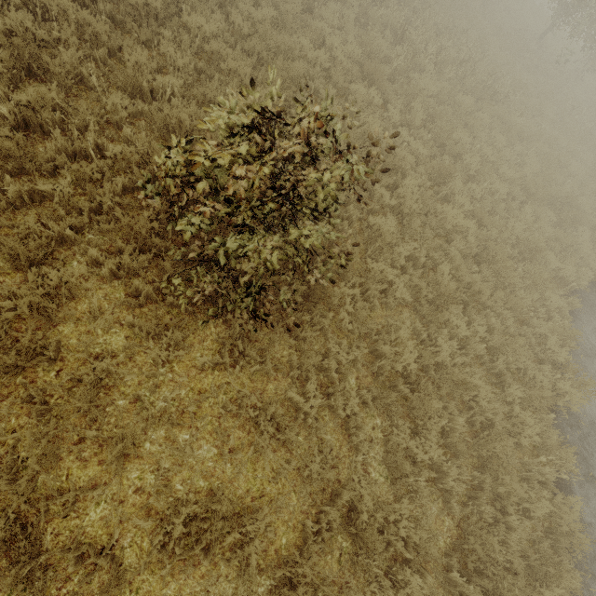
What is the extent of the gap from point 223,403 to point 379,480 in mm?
2577

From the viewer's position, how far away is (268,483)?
376 cm

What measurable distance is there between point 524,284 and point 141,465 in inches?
334

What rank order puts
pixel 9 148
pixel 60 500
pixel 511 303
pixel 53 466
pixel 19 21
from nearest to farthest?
1. pixel 60 500
2. pixel 53 466
3. pixel 9 148
4. pixel 19 21
5. pixel 511 303

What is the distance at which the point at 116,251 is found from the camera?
4047mm

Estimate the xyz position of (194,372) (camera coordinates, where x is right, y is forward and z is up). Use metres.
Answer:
(-1.37, 3.94, -0.98)

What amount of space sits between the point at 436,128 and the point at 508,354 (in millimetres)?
6785

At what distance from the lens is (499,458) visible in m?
5.12

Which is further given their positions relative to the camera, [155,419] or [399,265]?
[399,265]

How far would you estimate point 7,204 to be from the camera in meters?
3.78

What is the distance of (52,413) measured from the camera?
323 centimetres

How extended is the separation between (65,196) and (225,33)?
5.62m

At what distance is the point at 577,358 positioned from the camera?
24.9ft

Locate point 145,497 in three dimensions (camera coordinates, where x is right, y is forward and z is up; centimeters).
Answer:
(-166, 325, -218)

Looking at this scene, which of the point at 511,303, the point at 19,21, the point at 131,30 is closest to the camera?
the point at 19,21

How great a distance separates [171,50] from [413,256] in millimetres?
5987

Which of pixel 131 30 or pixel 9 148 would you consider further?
pixel 131 30

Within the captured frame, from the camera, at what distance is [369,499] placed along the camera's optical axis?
3.49 meters

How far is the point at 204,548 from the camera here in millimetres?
3271

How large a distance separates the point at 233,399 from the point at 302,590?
6.80ft

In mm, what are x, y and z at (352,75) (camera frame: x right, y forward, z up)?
(1518, 8305, 6190)

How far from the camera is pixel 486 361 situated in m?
6.01

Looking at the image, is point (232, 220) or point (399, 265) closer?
point (232, 220)
